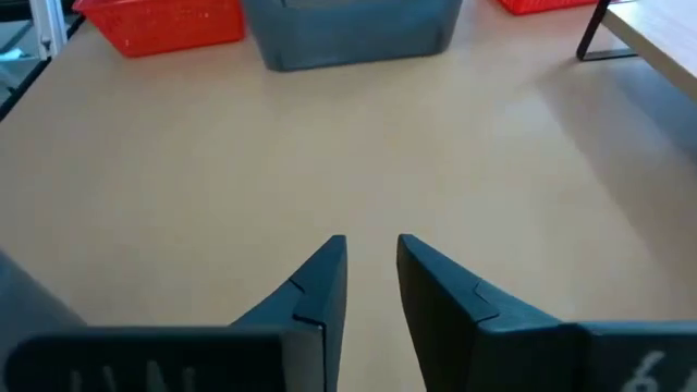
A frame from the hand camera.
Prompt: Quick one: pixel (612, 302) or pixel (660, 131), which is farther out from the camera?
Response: Comparing pixel (612, 302) and pixel (660, 131), the more distant object is pixel (660, 131).

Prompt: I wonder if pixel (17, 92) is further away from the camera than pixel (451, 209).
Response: Yep.

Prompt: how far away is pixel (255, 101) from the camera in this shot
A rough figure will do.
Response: Pixel (255, 101) appears at a camera distance of 12 in.

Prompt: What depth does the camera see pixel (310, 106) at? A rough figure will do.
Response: Along the camera's viewing axis, pixel (310, 106) is 11 in out.

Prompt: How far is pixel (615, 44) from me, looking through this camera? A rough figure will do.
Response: The camera is separated from pixel (615, 44) by 12 in.

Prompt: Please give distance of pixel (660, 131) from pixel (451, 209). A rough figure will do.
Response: The actual distance between pixel (660, 131) and pixel (451, 209) is close to 7 in.

